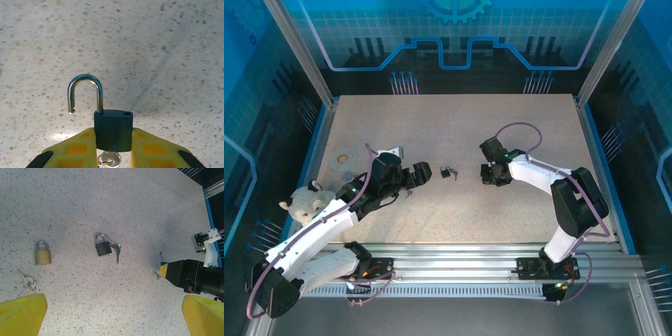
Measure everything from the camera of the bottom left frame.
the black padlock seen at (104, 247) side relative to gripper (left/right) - Left
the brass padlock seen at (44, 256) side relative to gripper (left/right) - Left
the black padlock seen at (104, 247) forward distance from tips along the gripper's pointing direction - 20 centimetres
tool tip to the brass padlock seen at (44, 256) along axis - 14 centimetres
